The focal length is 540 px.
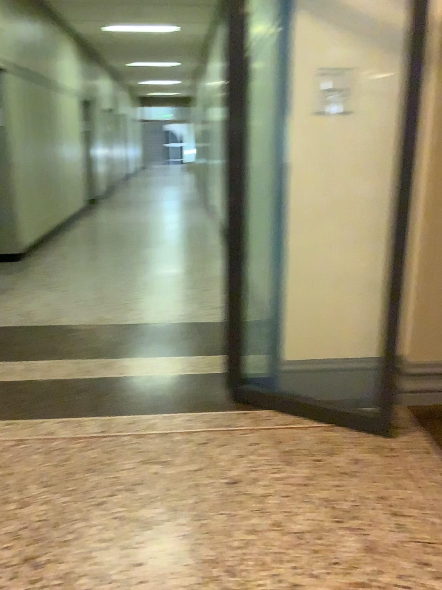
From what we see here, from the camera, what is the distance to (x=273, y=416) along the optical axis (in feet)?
9.70

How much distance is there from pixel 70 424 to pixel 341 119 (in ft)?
7.03

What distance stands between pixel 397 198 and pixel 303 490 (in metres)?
1.51

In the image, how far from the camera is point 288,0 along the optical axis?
8.61 feet

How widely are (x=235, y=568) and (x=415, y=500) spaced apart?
844mm

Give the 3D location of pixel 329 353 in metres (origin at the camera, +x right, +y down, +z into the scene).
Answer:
(0.63, 0.34, 3.17)

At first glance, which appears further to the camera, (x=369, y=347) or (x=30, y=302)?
(x=30, y=302)

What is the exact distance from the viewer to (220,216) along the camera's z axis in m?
2.91

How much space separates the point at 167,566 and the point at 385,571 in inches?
30.0

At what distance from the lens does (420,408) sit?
3071 millimetres

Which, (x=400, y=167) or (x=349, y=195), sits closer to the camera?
(x=400, y=167)

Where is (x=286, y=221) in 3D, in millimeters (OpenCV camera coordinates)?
(355, -402, 2923)

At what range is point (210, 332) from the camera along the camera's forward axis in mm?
4162

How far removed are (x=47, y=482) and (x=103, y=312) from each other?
239cm

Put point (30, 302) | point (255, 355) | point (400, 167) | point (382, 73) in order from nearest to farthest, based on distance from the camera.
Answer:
point (400, 167) → point (382, 73) → point (255, 355) → point (30, 302)

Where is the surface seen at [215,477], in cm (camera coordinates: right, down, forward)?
(-3, 81, 242)

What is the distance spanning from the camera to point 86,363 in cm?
362

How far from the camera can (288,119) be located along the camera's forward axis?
2776 mm

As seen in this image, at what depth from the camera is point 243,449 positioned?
2.64 m

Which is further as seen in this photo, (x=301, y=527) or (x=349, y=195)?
(x=349, y=195)

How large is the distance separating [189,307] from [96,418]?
1934 millimetres

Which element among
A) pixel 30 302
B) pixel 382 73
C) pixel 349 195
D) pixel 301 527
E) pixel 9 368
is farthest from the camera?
pixel 30 302

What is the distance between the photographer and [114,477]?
2419 mm
